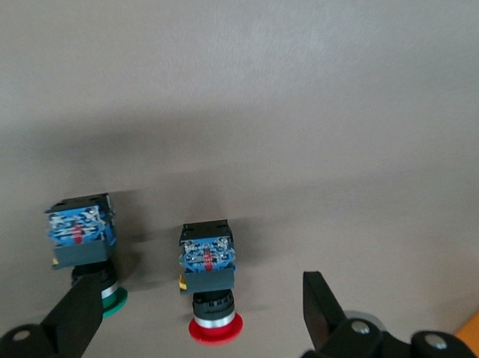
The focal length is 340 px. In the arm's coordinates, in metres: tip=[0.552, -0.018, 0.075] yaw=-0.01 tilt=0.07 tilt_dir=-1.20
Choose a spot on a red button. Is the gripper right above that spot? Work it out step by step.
Red button: pixel (209, 285)
Going straight down, the gripper lands at: (205, 216)
Error right in the image ≈ 0.001 m
Error up in the image ≈ -0.039 m
Image right, in the arm's axes = (cos(yaw), sin(yaw)) = (cos(-0.01), sin(-0.01)) = (1.000, -0.010)
Image up, in the arm's axes = (-sin(yaw), cos(yaw)) = (0.010, 1.000)
Move = error right × image right + error up × image up = 0.001 × (1.000, -0.010) + (-0.039) × (0.010, 1.000) = (0.001, -0.039) m
Target = tip + move = (0.552, -0.018) + (0.001, -0.039) = (0.553, -0.057) m
Length of the move = √(0.001² + (-0.039)²) = 0.039 m
Lined up (within 0.02 m)? 0.039 ≥ 0.02, so no
